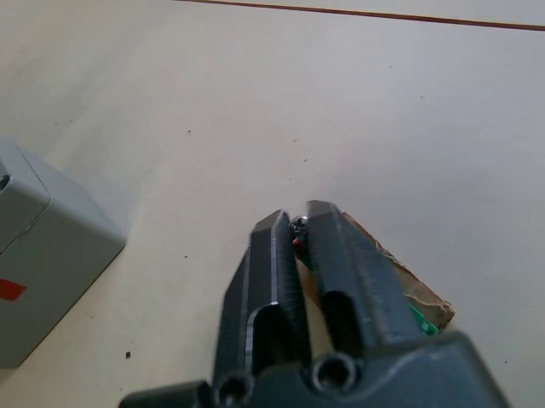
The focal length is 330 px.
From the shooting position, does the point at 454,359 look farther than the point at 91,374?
No

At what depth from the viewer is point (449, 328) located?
0.089 m

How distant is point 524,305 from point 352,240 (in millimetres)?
55

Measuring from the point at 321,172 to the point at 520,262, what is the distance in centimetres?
6.8

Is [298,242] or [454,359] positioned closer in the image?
[454,359]

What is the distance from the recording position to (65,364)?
0.407ft

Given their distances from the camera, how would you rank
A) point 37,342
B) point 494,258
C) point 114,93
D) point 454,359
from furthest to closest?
point 114,93, point 37,342, point 494,258, point 454,359

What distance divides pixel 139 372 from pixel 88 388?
2.1 cm

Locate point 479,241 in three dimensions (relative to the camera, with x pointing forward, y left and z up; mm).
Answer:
(99, -63, -12)

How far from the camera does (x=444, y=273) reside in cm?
9.6

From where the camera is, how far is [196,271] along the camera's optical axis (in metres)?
0.124

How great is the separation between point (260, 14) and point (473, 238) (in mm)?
169

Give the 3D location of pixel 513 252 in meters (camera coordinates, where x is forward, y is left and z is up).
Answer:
(0.096, -0.071, -0.015)

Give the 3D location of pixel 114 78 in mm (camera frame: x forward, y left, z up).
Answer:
(222, 106, 83)

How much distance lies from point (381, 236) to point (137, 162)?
0.123 metres

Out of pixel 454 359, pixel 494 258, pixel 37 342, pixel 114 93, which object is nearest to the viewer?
pixel 454 359

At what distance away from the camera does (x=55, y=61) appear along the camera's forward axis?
276 millimetres

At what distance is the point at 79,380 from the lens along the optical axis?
119 mm

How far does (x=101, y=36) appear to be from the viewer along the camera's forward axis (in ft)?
0.886

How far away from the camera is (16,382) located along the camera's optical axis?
125mm

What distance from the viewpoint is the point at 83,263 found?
133mm

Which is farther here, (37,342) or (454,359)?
(37,342)
